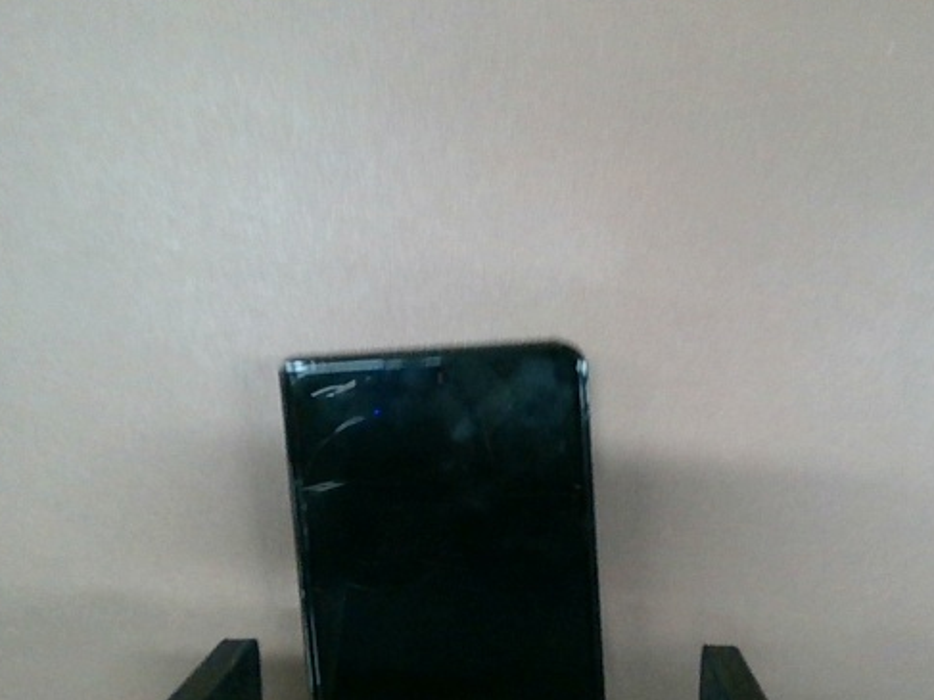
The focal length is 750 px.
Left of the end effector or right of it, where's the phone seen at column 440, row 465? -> Should be left.
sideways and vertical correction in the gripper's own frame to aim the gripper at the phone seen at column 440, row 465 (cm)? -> Shift 1.1 centimeters left and 4.1 centimeters up.
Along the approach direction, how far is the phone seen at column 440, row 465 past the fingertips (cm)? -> 1.3 centimeters in the pointing direction.
